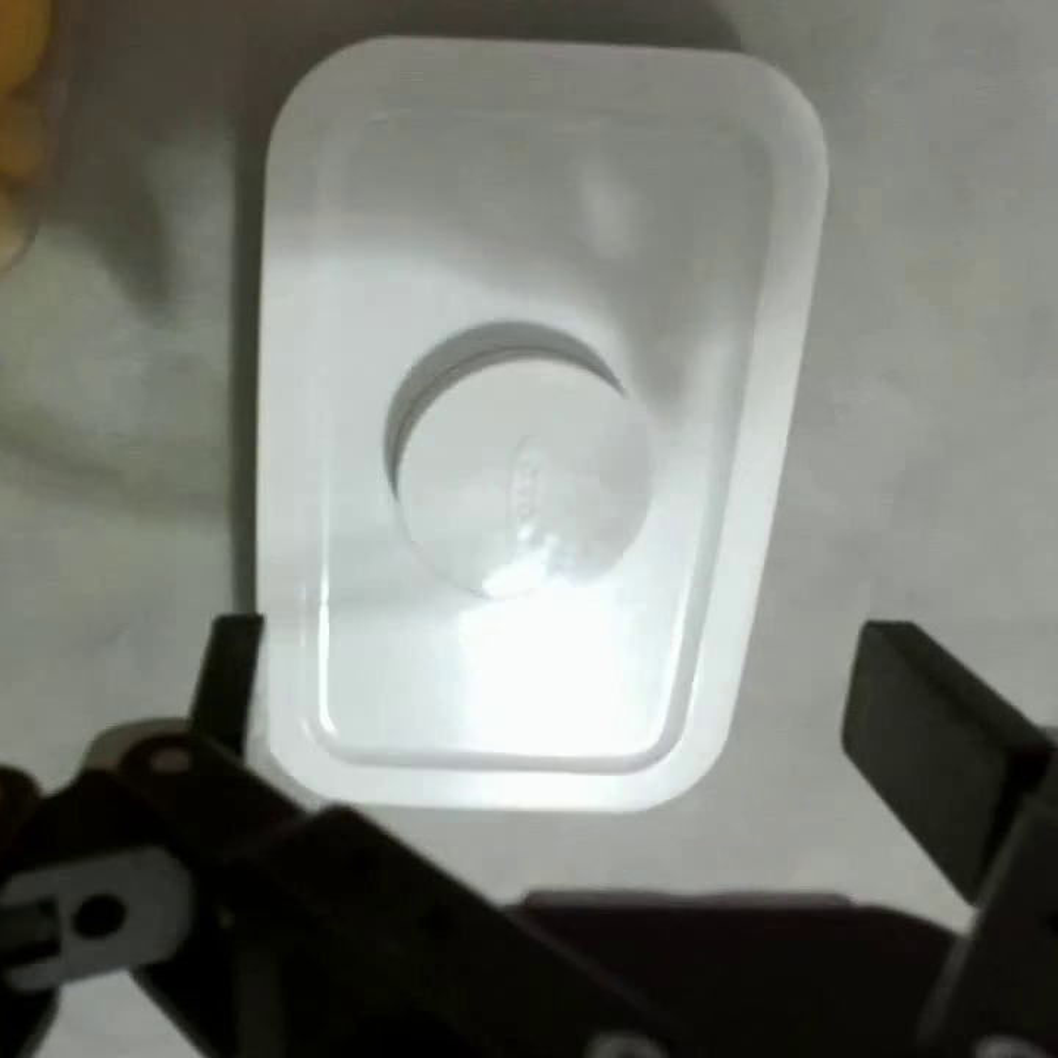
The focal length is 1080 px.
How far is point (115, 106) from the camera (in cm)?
22.1
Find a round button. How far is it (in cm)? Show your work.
Location: (523, 445)
Edges: (398, 501), (649, 446)
Apparent span = sqrt((649 - 398)^2 + (501 - 446)^2) = 257 px
Physical span ≈ 5.9 cm
Depth = focal length * physical span / apparent span = 1080 * 5.9 / 257 = 24.8 cm
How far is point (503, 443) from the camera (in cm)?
24.7
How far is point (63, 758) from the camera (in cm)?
27.9
